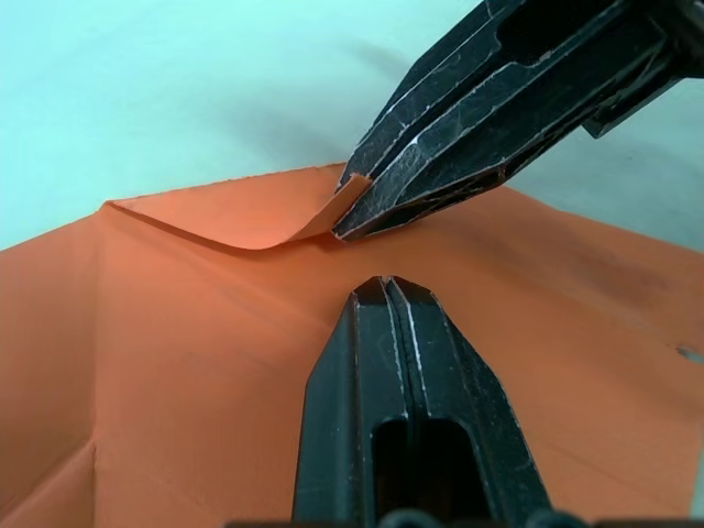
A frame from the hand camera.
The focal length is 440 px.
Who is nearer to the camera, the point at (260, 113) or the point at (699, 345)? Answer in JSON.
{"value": "point at (699, 345)"}
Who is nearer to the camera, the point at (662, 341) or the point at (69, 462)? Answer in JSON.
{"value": "point at (69, 462)"}
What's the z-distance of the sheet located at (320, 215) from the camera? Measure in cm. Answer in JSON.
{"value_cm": 10.4}
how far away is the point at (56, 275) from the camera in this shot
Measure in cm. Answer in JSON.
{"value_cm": 9.7}
